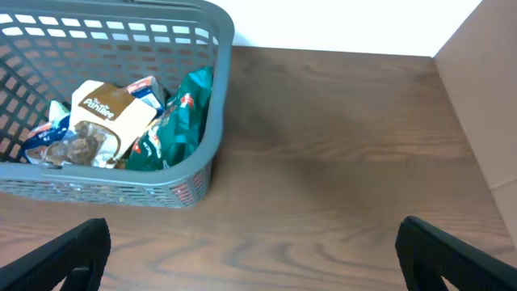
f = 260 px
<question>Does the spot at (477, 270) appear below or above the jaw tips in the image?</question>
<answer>Below</answer>
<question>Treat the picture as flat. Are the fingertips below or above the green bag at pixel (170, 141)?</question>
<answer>Below</answer>
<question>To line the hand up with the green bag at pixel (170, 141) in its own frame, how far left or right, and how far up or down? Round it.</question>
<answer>Left: 5 in / down: 3 in</answer>
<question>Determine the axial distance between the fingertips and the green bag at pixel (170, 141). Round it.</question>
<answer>About 11 in</answer>
